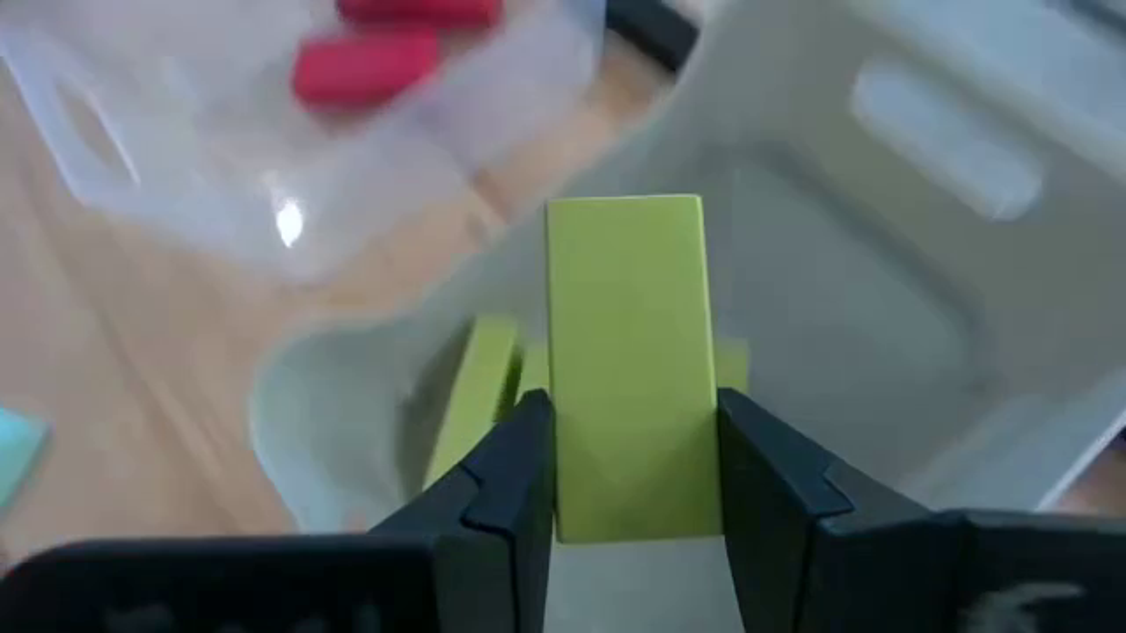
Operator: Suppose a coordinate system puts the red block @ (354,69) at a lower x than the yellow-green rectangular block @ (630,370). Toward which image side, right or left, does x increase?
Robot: Right.
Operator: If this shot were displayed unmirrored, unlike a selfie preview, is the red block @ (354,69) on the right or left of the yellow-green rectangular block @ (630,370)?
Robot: Left.
